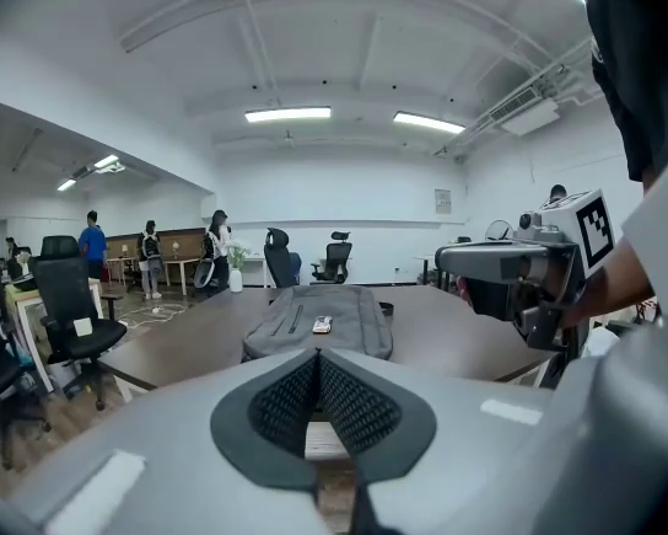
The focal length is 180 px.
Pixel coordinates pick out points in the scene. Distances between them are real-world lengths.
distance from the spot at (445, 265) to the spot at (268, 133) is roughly 4.1 m
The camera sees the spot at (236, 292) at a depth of 0.9 m.
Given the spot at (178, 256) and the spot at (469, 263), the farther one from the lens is the spot at (178, 256).
